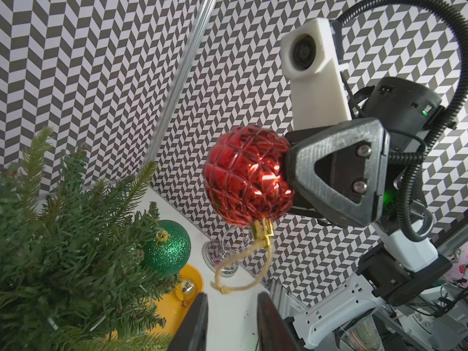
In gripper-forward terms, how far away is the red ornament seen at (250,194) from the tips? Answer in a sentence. In the gripper's forward direction, the gap from the tips to the red ornament seen at (250,194) measures 2.7 cm.
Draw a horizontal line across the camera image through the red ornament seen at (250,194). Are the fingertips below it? Yes.
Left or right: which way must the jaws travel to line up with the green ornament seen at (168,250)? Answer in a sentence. For alignment with the green ornament seen at (168,250), the direction of travel is left.
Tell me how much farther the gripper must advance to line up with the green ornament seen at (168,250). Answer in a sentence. In the pointing direction, the distance still to close between the jaws and the green ornament seen at (168,250) is 8.6 cm.
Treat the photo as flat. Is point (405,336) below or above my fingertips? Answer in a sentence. Point (405,336) appears below the fingertips in the photo.
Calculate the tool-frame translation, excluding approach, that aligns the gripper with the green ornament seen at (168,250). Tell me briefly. It's 5.2 cm to the left and 5.6 cm down.
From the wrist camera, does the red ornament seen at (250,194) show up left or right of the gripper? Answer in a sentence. The side of the gripper that the red ornament seen at (250,194) is on is the right.
